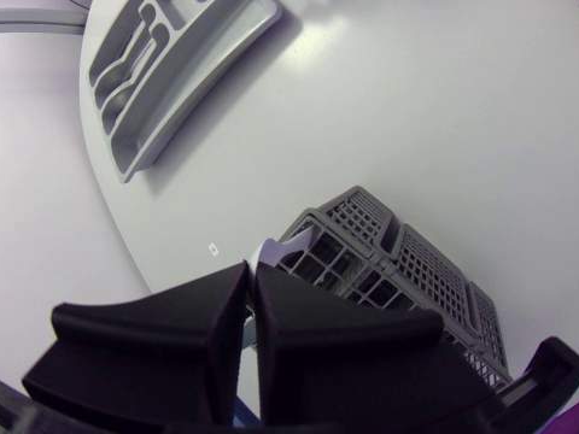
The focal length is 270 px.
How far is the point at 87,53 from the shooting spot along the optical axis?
1.575 ft

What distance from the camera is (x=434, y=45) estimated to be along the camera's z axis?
195mm

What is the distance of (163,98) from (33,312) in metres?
0.476

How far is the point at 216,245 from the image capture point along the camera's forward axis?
0.391 m

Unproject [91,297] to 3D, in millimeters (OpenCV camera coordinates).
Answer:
(-399, 176, 437)

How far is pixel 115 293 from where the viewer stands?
483 millimetres

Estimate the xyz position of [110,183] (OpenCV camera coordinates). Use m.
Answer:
(-0.401, -0.070, 0.518)

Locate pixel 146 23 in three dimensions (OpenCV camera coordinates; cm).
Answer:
(-22.7, -31.9, 32.1)

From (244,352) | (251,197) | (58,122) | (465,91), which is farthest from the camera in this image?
(58,122)

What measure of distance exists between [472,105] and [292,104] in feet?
0.623

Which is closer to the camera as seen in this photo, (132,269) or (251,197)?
(251,197)

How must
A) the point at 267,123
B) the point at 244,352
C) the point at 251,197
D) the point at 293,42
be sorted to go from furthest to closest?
the point at 244,352 > the point at 251,197 > the point at 267,123 > the point at 293,42

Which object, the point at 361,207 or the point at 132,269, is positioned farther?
the point at 132,269

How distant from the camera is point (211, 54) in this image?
30.9 centimetres

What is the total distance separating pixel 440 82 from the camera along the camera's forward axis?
205mm

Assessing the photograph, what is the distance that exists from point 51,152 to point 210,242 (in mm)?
536

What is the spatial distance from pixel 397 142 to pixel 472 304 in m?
0.162

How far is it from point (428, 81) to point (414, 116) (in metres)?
0.038

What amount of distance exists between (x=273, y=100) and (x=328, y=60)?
79mm

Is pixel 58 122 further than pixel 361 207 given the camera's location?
Yes

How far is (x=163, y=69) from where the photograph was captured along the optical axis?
1.019 ft

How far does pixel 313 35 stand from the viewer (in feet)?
0.809

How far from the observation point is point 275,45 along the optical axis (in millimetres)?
269
